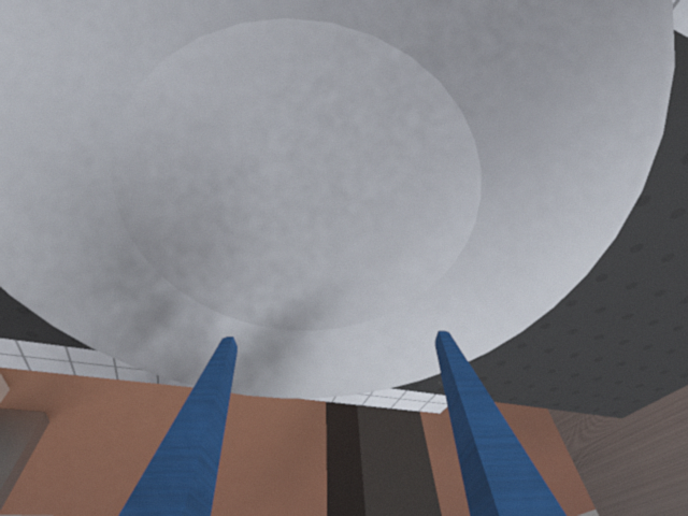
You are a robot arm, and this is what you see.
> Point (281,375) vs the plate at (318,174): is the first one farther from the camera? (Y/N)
Y
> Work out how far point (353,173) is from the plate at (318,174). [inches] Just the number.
0.5
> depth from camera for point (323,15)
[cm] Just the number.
10.4
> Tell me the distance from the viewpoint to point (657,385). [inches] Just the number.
11.5
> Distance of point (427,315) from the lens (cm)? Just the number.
19.9
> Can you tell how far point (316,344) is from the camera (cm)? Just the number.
21.5
